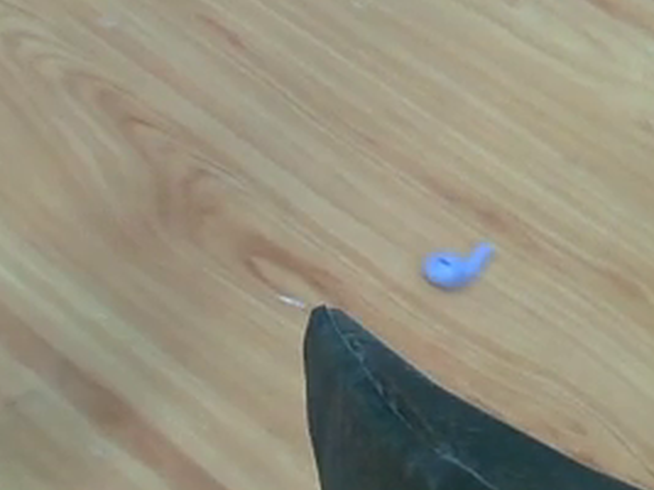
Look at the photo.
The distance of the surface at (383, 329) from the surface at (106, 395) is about 11.9 cm.
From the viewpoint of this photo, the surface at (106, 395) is 37.8 cm away.
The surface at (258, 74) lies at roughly 45.4 cm from the camera.
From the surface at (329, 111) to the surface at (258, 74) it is 3.8 cm.
